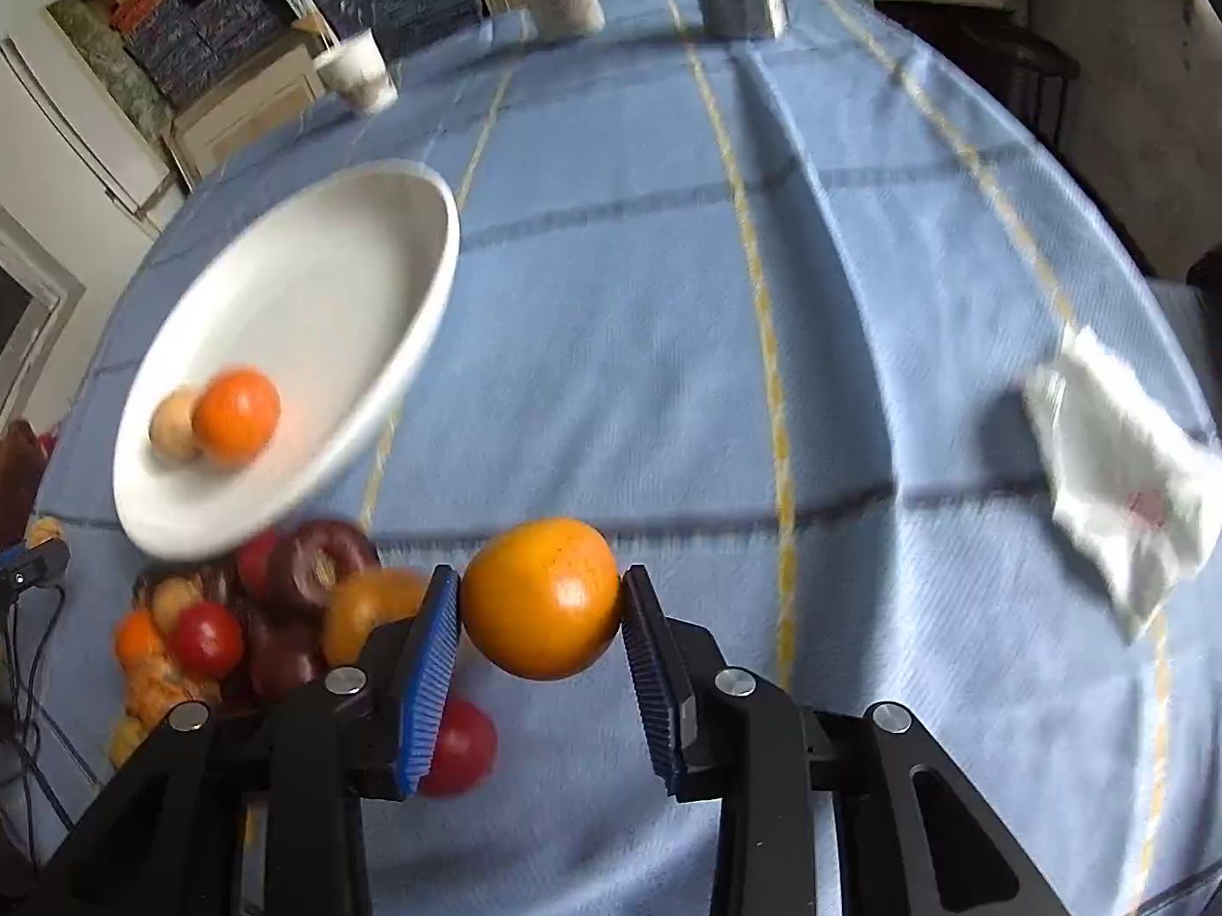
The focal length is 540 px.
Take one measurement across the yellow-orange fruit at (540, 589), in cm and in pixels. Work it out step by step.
True size ≈ 3.5 cm
Endpoints: (535, 520), (548, 681)
Size in the image = √((548 − 535)² + (681 − 520)²) = 162 px
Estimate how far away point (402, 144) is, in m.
0.39
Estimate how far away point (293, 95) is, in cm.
109.0
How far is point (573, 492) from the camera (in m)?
0.18
